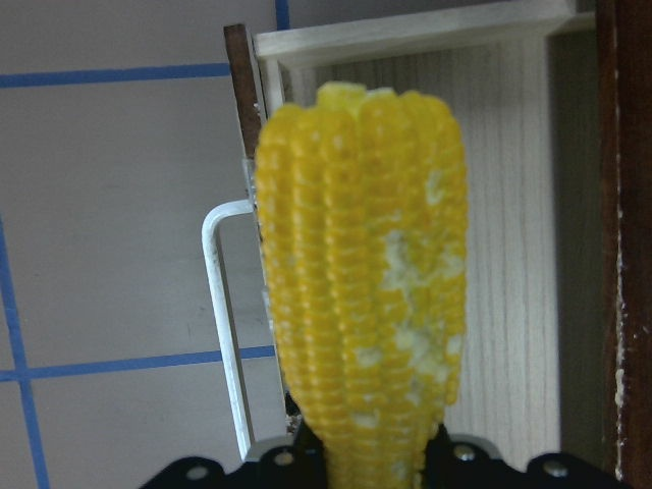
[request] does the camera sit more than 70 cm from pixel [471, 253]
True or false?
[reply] false
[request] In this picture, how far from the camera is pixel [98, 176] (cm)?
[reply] 38.1 cm
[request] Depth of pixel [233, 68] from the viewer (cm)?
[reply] 20.2 cm
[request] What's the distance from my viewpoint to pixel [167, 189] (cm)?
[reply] 38.8 cm
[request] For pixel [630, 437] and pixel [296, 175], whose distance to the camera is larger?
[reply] pixel [630, 437]
